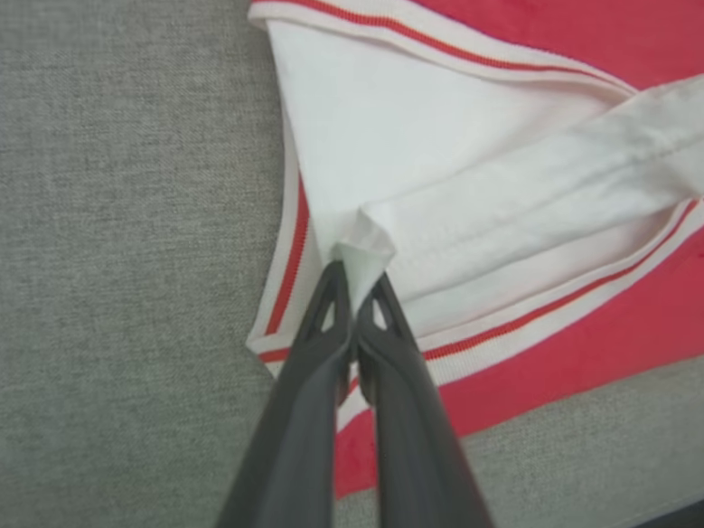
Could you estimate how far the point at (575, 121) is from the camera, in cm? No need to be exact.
I'd estimate 15 centimeters.
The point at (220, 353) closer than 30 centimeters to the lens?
Yes
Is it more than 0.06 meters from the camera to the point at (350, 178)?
Yes
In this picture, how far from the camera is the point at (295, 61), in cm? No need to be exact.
13 centimeters from the camera.
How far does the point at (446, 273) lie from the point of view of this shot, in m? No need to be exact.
Around 0.13 meters.
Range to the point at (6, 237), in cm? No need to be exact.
Roughly 12 centimeters.
